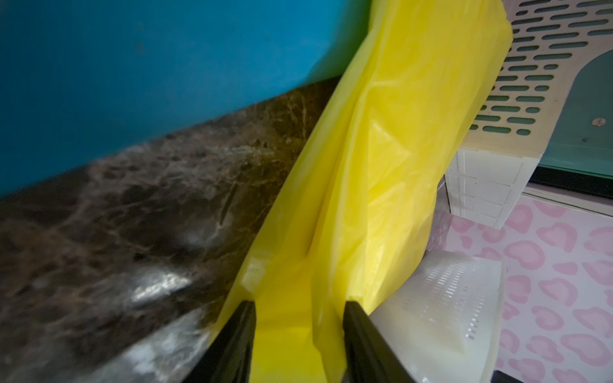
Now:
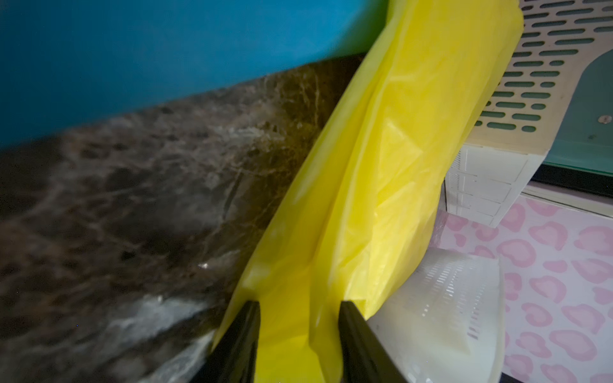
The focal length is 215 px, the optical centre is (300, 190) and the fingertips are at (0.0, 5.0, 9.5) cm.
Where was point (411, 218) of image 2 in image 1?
[404, 219]
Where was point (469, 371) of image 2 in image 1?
[465, 370]
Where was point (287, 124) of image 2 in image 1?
[277, 140]
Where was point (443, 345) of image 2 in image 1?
[440, 345]
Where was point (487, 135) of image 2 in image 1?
[482, 139]
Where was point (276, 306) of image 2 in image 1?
[272, 302]
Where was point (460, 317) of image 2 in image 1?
[458, 318]
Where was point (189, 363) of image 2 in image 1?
[192, 352]
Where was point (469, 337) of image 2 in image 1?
[466, 338]
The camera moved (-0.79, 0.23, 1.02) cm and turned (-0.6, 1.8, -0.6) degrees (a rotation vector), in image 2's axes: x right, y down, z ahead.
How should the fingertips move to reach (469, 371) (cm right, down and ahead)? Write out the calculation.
Match in image 1: (465, 370)
Lens distortion: small
Without the rotation = (465, 370) rotated by (0.6, -1.8, 0.6) degrees = (451, 364)
Shift in x = 451 - 469 = -18 px
Pixels from centre = 451 - 300 = 151 px
Depth = (focal length * move right - pixels from centre * move ahead) / shift = (215 * (-0.79) - 151 * 1.02) / (-18) = (-169.85 - 154.02) / (-18) = -323.87 / (-18) = 18.0 cm
Right of the camera: about 14.3 cm
Down from the camera: about 14.2 cm
Offset = (right, down, depth) - fingertips = (14.3, 14.2, 18.0) - (0.0, 5.0, 9.5) = (14.3, 9.2, 8.5) cm
Between the fingers? no
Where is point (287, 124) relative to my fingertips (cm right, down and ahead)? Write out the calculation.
Match in image 1: (277, 140)
Lens distortion: small
Without the rotation = (277, 140) rotated by (0.6, -1.8, 0.6) degrees = (271, 137)
Shift in x = 271 - 287 = -16 px
Pixels from centre = 271 - 300 = -29 px
Depth = (focal length * move right - pixels from centre * move ahead) / shift = (215 * (-0.79) - (-29) * 1.02) / (-16) = (-169.85 - (-29.58)) / (-16) = -140.27 / (-16) = 8.8 cm
Right of the camera: about -0.5 cm
Down from the camera: about -2.5 cm
Offset = (right, down, depth) - fingertips = (-0.5, -2.5, 8.8) - (0.0, 5.0, 9.5) = (-0.5, -7.5, -0.7) cm
Between the fingers? no
